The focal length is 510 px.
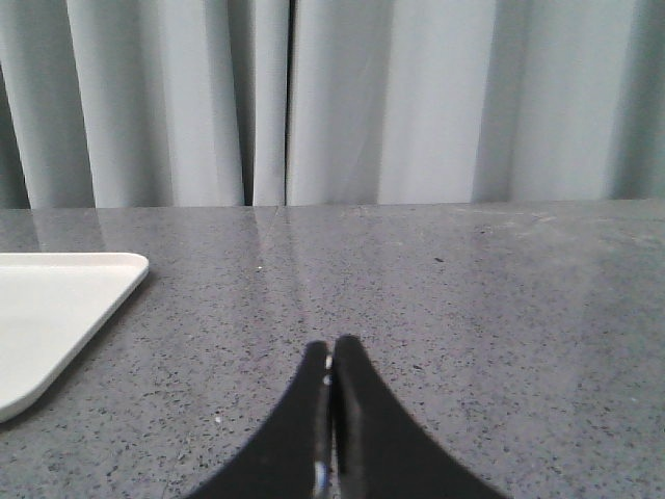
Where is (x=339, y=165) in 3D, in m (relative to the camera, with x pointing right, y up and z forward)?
(0.013, 0.091, 0.649)

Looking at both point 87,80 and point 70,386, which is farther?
point 87,80

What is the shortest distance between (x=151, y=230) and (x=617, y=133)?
0.563 meters

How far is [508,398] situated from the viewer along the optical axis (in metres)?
0.278

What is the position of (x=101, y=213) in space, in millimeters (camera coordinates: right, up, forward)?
(-275, 29, 620)

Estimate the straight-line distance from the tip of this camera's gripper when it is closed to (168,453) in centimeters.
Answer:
16.3

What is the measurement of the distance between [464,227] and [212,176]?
30.8 centimetres

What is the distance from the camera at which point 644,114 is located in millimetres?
637

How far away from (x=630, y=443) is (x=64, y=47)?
2.231ft

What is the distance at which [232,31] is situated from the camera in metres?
0.597

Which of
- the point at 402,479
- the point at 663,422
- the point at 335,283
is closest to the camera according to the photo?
the point at 402,479

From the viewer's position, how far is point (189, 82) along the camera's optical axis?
23.51 inches

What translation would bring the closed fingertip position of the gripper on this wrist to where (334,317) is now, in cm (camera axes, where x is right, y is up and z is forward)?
(0.0, -2.5, 24.9)

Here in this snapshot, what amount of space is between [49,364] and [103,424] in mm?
75

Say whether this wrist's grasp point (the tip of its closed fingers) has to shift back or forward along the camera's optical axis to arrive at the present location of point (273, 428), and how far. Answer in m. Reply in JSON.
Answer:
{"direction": "back", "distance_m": 0.040}

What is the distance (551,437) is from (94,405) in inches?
9.24

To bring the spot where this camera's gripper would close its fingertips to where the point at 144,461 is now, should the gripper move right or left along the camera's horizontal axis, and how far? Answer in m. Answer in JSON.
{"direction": "left", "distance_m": 0.088}

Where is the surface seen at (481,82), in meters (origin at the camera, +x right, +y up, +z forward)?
(0.176, 0.179, 0.594)

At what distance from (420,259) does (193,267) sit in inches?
8.05

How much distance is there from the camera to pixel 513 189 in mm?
683

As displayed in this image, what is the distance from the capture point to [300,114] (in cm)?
60.5

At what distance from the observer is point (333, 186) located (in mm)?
656

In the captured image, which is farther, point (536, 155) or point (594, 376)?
point (536, 155)

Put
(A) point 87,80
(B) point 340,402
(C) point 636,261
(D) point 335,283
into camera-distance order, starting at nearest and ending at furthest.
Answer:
(B) point 340,402, (D) point 335,283, (C) point 636,261, (A) point 87,80

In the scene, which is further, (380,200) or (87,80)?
(380,200)

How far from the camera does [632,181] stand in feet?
2.192

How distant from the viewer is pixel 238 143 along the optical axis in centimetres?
63.2
